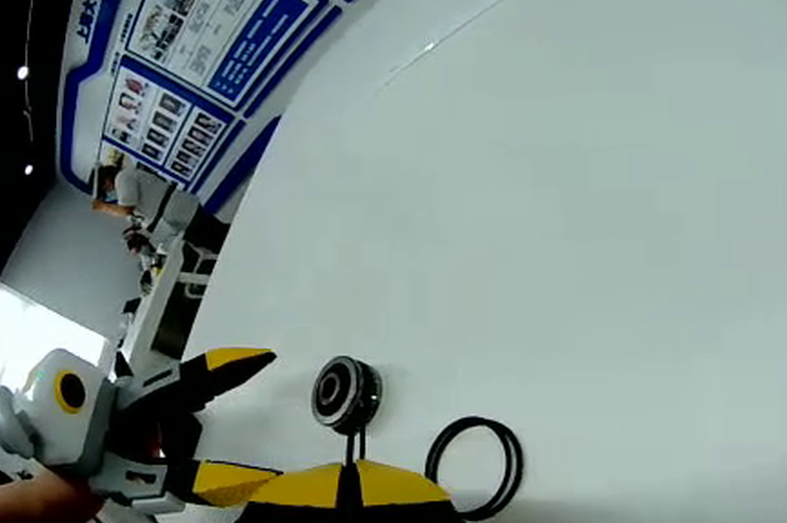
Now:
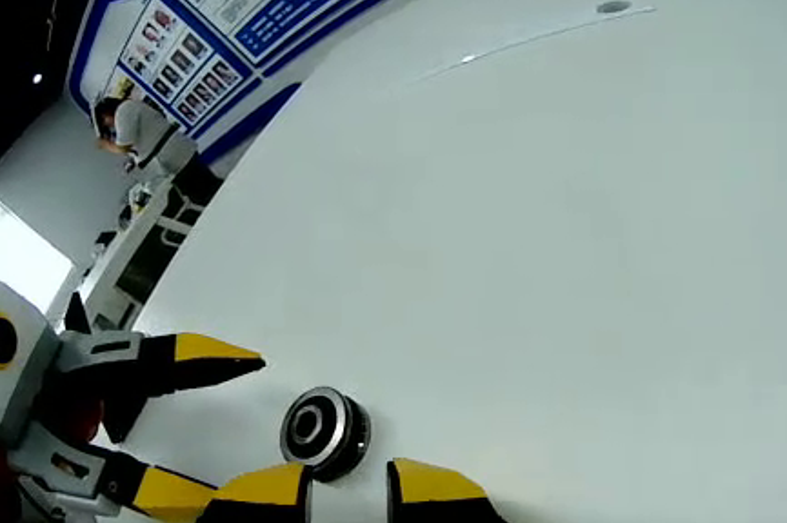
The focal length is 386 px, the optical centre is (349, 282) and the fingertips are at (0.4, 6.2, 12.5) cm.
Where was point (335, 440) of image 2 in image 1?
[350, 397]
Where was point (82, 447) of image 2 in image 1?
[149, 461]
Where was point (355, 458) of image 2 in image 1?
[370, 410]
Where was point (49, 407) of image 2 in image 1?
[117, 440]
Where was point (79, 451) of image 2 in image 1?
[146, 464]
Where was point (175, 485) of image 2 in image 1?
[227, 472]
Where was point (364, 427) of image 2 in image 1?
[375, 383]
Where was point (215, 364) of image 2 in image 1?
[240, 365]
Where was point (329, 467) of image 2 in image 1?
[348, 421]
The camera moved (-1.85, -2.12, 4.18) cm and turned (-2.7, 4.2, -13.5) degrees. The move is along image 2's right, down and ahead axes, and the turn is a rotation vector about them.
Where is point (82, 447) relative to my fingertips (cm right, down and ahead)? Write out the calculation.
In image 1: (149, 461)
Lens distortion: too large to triangulate
Estimated depth ≈ 14.1 cm
Right of the camera ≈ -12.9 cm
Down from the camera ≈ 8.0 cm
From the fingertips = (right, down, depth) - fingertips = (-12.9, 8.0, 14.1) - (0.4, 6.2, 12.5) = (-13.3, 1.8, 1.6) cm
Between the fingers? no
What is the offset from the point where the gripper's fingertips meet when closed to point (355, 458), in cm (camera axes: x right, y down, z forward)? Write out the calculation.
In image 1: (370, 410)
Lens distortion: too large to triangulate
Estimated depth ≈ 15.7 cm
Right of the camera ≈ 0.3 cm
Down from the camera ≈ 7.7 cm
From the fingertips = (right, down, depth) - fingertips = (0.3, 7.7, 15.7) - (0.4, 6.2, 12.5) = (-0.1, 1.5, 3.2) cm
Between the fingers? no
